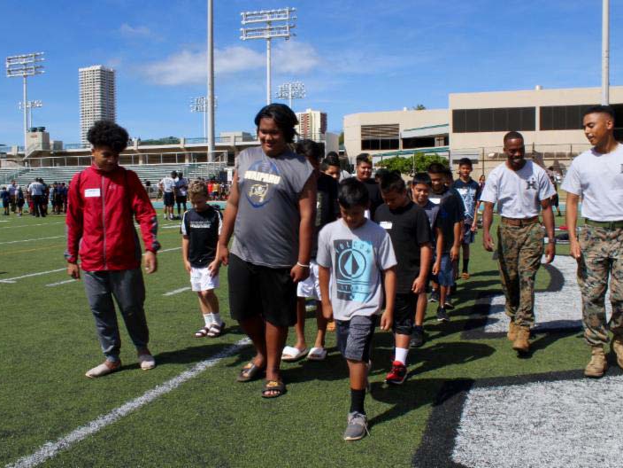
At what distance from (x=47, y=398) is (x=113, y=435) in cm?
93

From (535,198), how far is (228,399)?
124 inches

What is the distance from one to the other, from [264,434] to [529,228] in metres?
3.06

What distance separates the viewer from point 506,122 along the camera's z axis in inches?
2156

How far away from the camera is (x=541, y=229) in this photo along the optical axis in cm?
536

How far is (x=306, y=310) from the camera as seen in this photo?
717 centimetres

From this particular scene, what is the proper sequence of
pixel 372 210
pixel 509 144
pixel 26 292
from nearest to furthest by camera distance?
pixel 509 144, pixel 372 210, pixel 26 292

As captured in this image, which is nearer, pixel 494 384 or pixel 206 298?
pixel 494 384

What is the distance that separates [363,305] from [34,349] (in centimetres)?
338

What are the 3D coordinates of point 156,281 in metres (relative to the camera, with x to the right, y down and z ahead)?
(-2.34, 0.71, 9.18)

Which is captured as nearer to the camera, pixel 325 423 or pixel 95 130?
pixel 325 423

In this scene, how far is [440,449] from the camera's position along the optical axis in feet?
11.1

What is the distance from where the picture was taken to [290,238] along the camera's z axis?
166 inches

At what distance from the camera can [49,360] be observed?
5.19m

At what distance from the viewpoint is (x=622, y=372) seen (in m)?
4.63

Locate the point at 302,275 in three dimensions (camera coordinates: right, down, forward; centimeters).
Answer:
(-6, 28, 413)

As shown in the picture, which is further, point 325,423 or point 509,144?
point 509,144

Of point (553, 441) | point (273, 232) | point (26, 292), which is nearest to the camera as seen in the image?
point (553, 441)

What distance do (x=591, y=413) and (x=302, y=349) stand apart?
2346mm

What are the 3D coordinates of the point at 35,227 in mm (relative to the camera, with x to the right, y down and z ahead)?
(-9170, -221, 20328)

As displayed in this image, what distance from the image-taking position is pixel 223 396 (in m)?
4.28

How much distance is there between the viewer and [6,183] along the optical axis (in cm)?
5121

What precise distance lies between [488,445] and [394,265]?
117 centimetres
